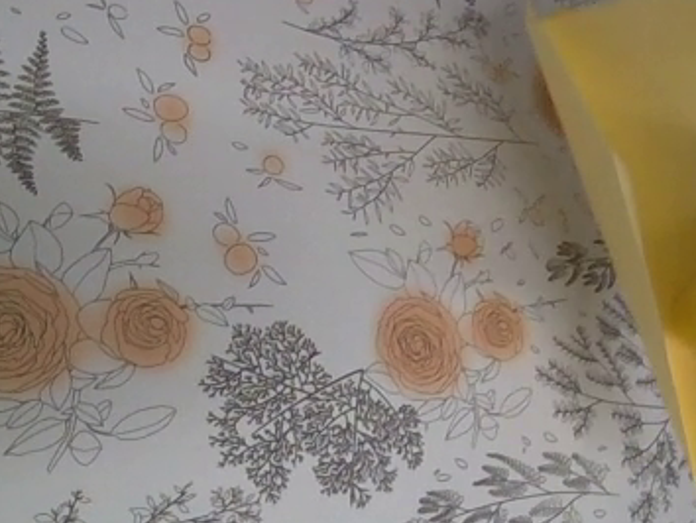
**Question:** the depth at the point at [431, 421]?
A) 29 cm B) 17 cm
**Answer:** A

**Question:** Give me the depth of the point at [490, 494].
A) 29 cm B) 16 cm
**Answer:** A

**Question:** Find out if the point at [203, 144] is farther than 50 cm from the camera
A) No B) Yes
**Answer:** A

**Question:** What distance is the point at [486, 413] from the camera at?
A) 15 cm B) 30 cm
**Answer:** B

